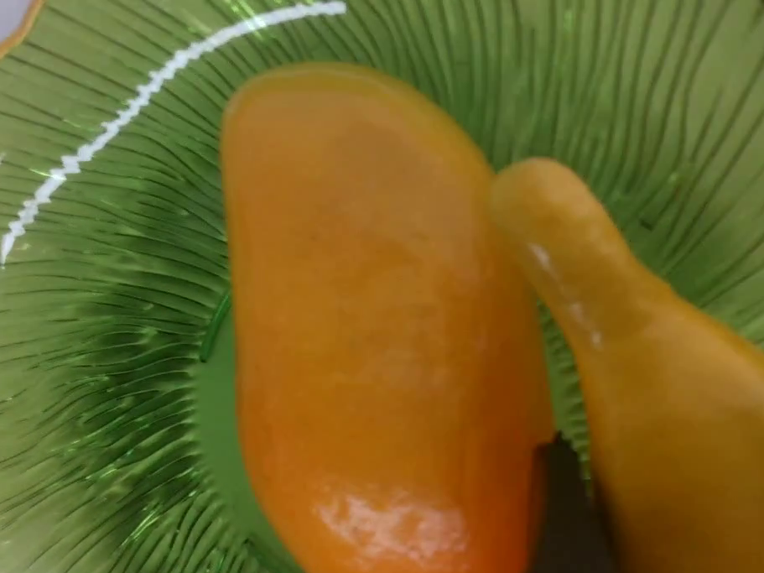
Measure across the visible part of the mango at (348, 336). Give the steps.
Actual span ≈ 6.0 cm
Endpoints: (233, 343), (539, 326)
Apparent span = √((539 - 233)² + (343 - 326)²) = 306 px
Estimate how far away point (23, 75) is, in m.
0.18
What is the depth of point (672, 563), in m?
0.10
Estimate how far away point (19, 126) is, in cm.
18.7
